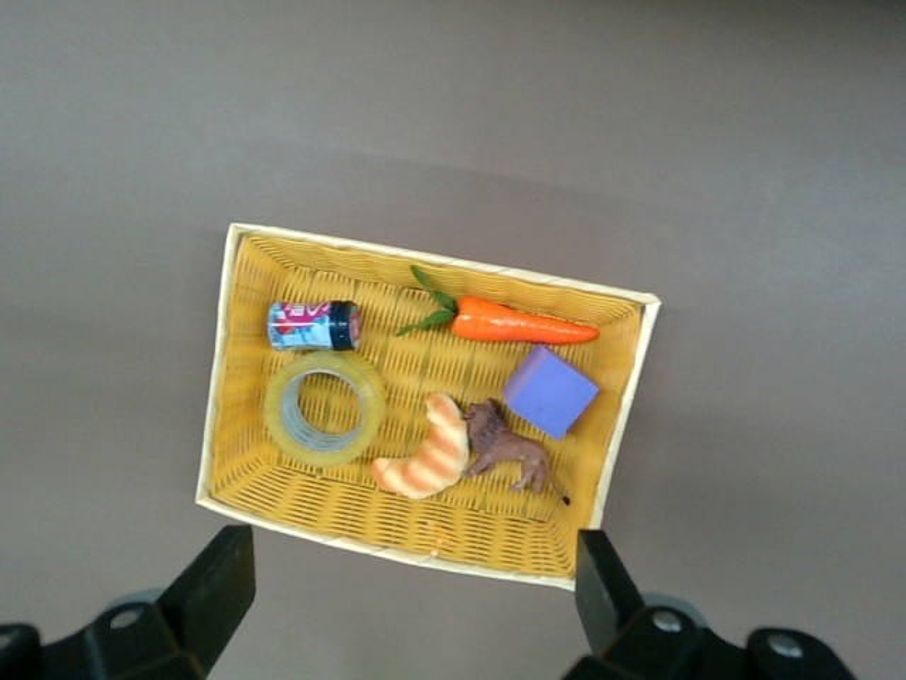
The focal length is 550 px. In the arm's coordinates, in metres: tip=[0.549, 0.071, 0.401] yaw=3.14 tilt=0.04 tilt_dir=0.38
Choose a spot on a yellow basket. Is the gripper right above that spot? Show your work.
Yellow basket: pixel (479, 527)
Going straight down, the gripper lands at: (456, 349)
Gap right in the image ≈ 0.022 m
Gap up in the image ≈ -0.182 m
Image right, in the arm's axes = (cos(yaw), sin(yaw)) = (cos(3.14), sin(3.14)) = (-1.000, 0.002)
Image up, in the arm's axes = (-sin(yaw), cos(yaw)) = (-0.002, -1.000)
Move = gap right · image right + gap up · image up = 0.022 · (-1.000, 0.002) + (-0.182) · (-0.002, -1.000) = (-0.022, 0.182) m
New position = tip + move = (0.549, 0.071) + (-0.022, 0.182) = (0.527, 0.253) m
Distance to move = √((-0.022)² + 0.182²) = 0.183 m
Lined up (within 0.02 m)? 0.183 ≥ 0.02, so no
